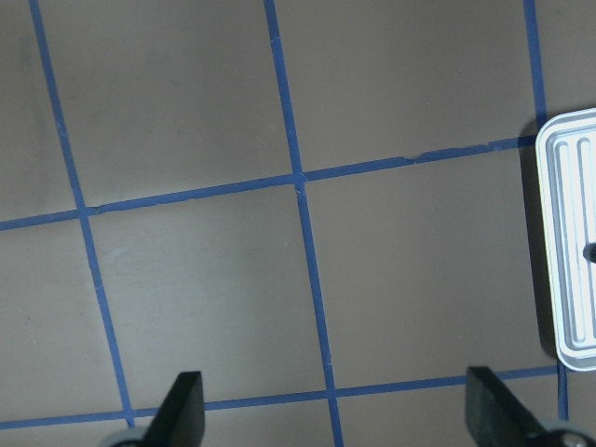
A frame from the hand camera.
distance from camera to the spot at pixel column 304, row 197?
a) 0.899 m
b) 1.824 m
c) 0.443 m
d) 0.218 m
c)
From where the camera sits, does the spot at pixel column 89, row 253 lie nearer than the spot at pixel column 450, row 52?
a) No
b) Yes
a)
From the camera's point of view, is the spot at pixel column 276, row 79 more than 0.18 m away?
a) Yes
b) No
a)
From this vantage point, how far off is the spot at pixel column 568, row 177?
a) 0.241 m
b) 0.417 m
b)
Camera-to-spot at pixel column 397, row 238 range?
a) 0.442 m
b) 0.259 m
a)
How far away from the viewer does the spot at pixel column 42, row 321 sit?
a) 0.492 m
b) 1.032 m
a)
Say how far the spot at pixel column 568, row 177 is from the spot at pixel column 450, row 52.
a) 0.090 m
b) 0.166 m
b)
